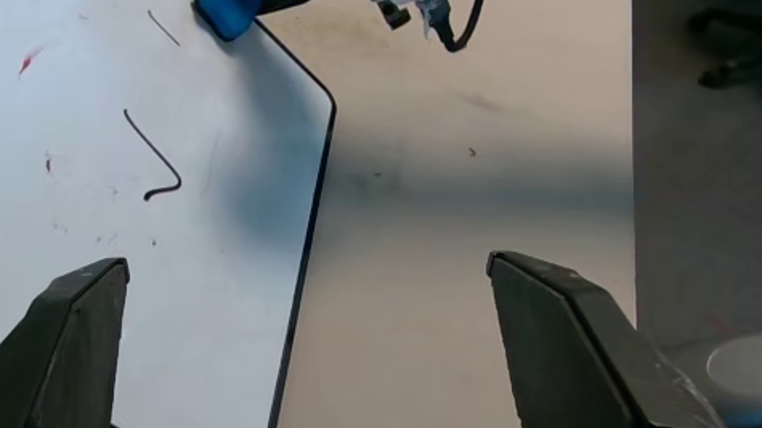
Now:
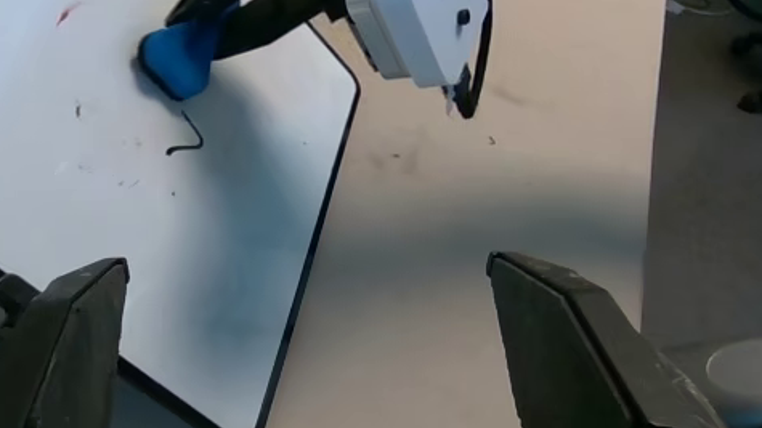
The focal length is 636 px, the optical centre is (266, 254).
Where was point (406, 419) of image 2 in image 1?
out of view
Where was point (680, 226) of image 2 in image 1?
[655, 207]
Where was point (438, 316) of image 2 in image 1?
[434, 343]
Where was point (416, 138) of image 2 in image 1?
[396, 154]
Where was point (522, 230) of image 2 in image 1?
[510, 243]
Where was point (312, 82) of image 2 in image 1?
[287, 105]
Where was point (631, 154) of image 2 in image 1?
[611, 156]
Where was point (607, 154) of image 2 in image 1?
[588, 157]
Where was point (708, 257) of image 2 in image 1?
[684, 236]
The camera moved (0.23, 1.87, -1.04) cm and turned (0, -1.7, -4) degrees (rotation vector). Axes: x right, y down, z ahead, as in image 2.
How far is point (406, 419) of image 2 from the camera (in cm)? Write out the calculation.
In image 1: out of view, so can't triangulate
Estimated depth ≈ 28.4 cm
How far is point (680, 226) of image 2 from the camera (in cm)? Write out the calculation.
In image 1: (655, 207)
Lens distortion: small
With the camera's turn undone = (655, 207) rotated by (0, 1.7, 4) degrees = (684, 235)
Disparity in y = 235 - 226 = 9 px, too small to triangulate
Estimated depth ≈ 142.3 cm
